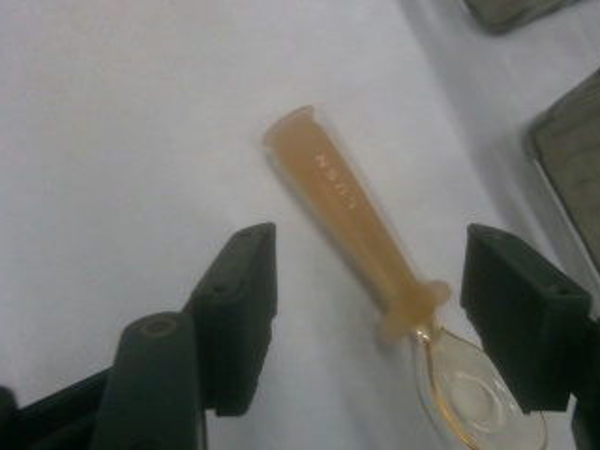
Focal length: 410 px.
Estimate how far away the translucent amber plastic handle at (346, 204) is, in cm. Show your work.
True span ≈ 8.0 cm
Opposite edges: (290, 115), (422, 323)
Span in pixels = √((422 - 290)² + (323 - 115)²) = 246 px
Distance from the camera = focal length · true span / span in pixels = 410 · 8.0 / 246 = 13.3 cm
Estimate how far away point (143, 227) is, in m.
0.139
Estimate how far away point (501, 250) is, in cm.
8.3
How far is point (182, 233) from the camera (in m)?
0.140
